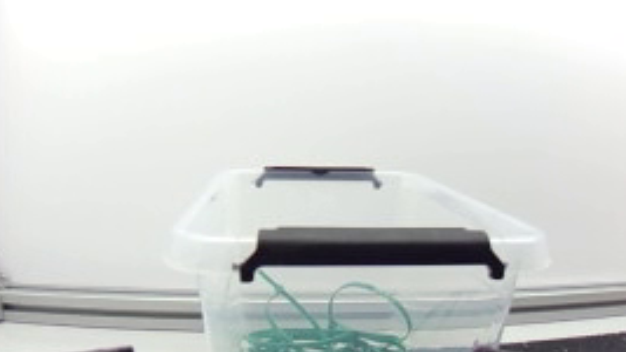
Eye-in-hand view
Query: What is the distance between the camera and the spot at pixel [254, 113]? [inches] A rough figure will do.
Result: 24 in
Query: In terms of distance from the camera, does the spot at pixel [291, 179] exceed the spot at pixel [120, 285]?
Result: no
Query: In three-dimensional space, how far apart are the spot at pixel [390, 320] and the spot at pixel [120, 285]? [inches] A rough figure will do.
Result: 18 in
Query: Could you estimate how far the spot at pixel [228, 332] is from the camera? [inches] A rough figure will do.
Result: 9 in
